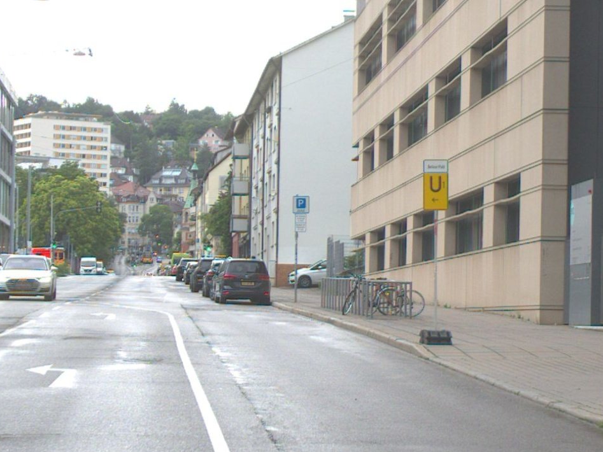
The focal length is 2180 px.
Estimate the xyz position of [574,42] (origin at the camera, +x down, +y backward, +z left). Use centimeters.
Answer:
(-429, -5177, -642)

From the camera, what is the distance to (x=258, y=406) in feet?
70.1

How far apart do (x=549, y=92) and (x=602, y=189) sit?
19.3 feet

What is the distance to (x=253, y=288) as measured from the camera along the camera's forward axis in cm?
7624

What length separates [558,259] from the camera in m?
51.6

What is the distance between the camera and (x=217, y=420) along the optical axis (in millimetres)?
19446

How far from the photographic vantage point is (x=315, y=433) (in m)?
18.6

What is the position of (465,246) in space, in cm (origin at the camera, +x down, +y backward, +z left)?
(65, -6832, -510)

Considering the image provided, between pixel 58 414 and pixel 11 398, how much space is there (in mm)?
1894

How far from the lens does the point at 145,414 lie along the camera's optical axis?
2011cm

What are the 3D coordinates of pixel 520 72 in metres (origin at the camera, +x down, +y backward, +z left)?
(-4.41, -63.83, -6.36)

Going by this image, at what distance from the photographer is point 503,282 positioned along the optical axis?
60195 millimetres

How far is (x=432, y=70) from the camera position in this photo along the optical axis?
7804cm

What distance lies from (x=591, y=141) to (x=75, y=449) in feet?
126

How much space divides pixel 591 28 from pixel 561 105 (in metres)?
1.96

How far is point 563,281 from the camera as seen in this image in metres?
51.5
